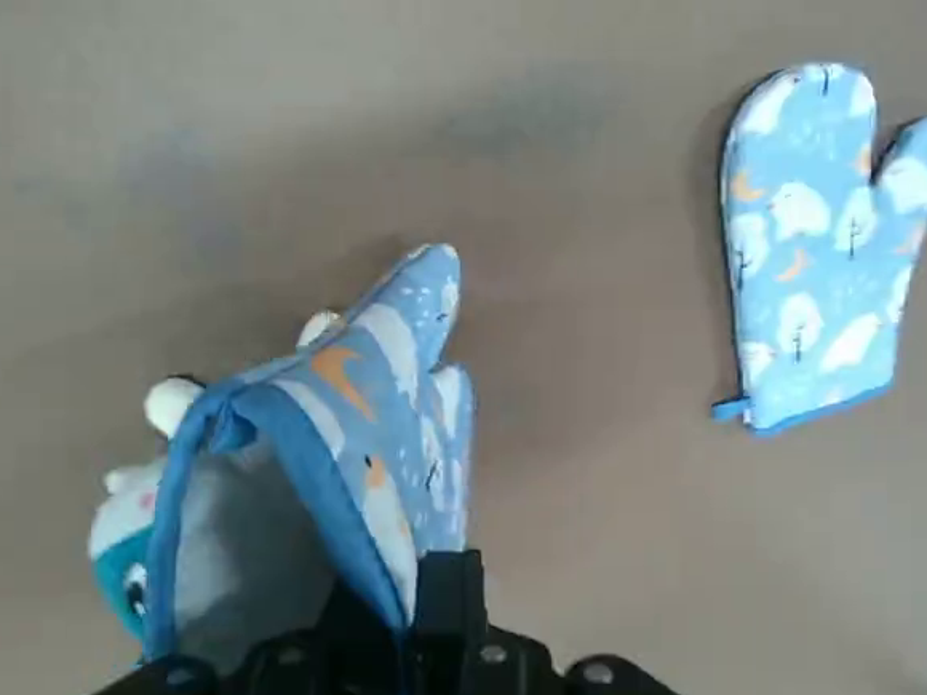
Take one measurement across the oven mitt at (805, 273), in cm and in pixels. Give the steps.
Actual span: about 25.5 cm
Opposite edges: (764, 433), (858, 73)
Span in pixels = sqrt((858 - 764)^2 + (433 - 73)^2) = 372 px
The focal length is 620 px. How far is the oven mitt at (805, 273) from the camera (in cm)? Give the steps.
Distance = focal length * actual span / span in pixels = 620 * 25.5 / 372 = 42.5 cm
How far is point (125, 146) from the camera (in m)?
0.329
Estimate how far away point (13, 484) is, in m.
0.394
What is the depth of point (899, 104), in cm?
41.4
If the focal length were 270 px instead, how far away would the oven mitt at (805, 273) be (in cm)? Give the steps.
Distance = focal length * actual span / span in pixels = 270 * 25.5 / 372 = 18.5 cm
